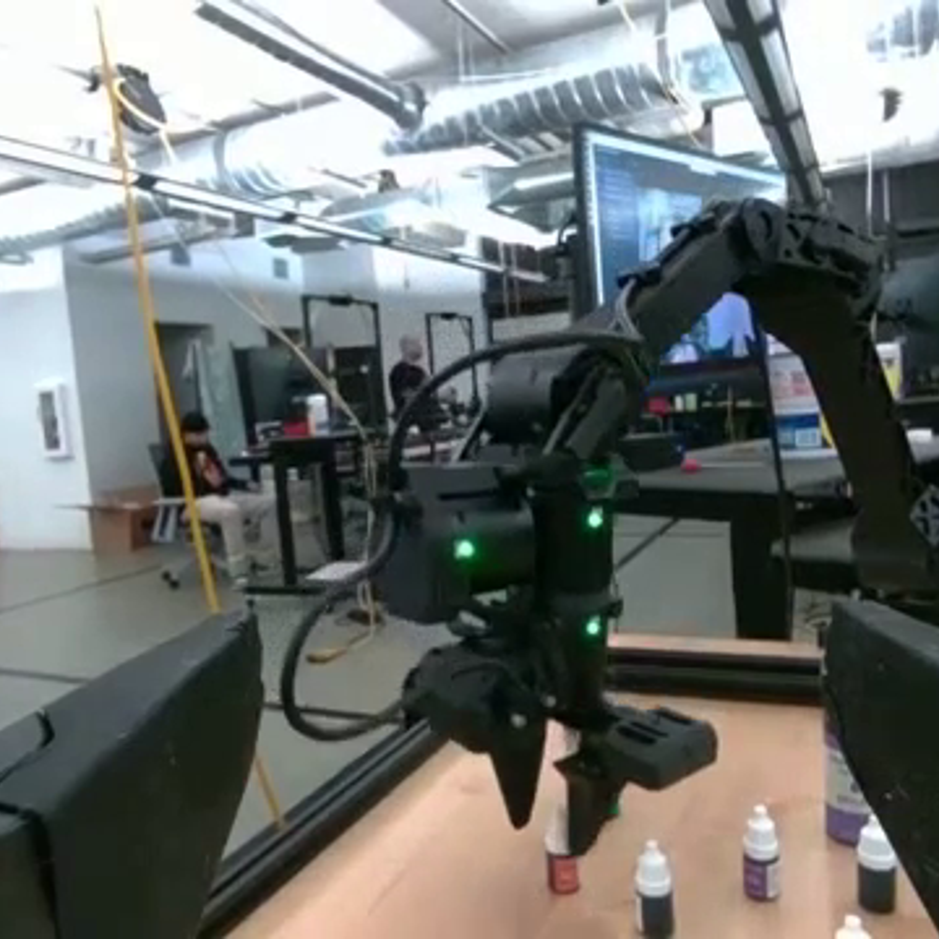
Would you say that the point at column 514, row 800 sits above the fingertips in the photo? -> No.
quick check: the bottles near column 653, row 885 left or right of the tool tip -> For the bottles near column 653, row 885, it's right.
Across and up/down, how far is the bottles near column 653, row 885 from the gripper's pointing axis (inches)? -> It's 3.5 in right and 11.3 in down.
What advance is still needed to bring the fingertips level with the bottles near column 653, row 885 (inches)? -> Around 9.3 in forward.
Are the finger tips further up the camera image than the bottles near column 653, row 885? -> Yes.
